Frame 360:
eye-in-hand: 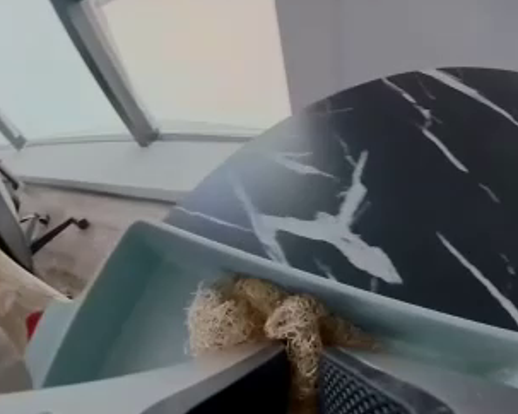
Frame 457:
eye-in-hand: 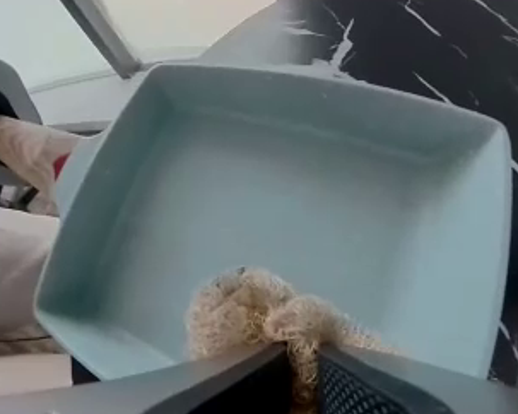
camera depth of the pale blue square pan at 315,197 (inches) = 5.1
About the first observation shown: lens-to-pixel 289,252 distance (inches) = 5.6
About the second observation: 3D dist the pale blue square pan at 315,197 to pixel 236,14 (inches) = 44.8
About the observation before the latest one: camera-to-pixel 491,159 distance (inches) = 5.5
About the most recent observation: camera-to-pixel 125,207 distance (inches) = 5.9
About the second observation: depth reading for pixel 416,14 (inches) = 6.6
